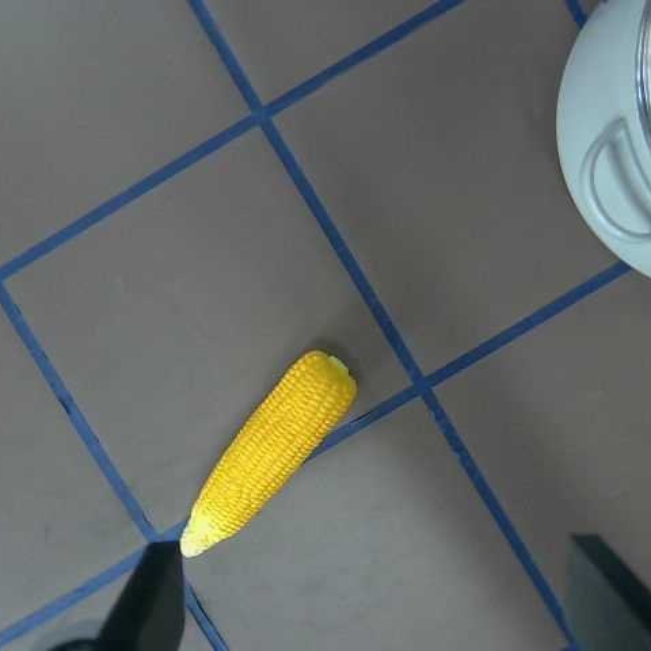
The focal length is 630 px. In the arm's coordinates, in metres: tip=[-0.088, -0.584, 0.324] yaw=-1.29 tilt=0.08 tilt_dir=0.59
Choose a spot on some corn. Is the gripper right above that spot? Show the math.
Corn: pixel (270, 450)
Going straight down, the gripper lands at: (347, 396)
Error right in the picture ≈ -0.053 m
Error up in the picture ≈ -0.037 m
Picture right, in the arm's axes = (cos(yaw), sin(yaw)) = (cos(-1.29), sin(-1.29)) = (0.277, -0.961)
Picture up, in the arm's axes = (-sin(yaw), cos(yaw)) = (0.961, 0.277)
Move = error right × picture right + error up × picture up = -0.053 × (0.277, -0.961) + (-0.037) × (0.961, 0.277) = (-0.050, 0.041) m
Target = tip + move = (-0.088, -0.584) + (-0.050, 0.041) = (-0.138, -0.543) m
Length of the move = √((-0.050)² + 0.041²) = 0.065 m
Lined up (within 0.02 m)? 0.065 ≥ 0.02, so no
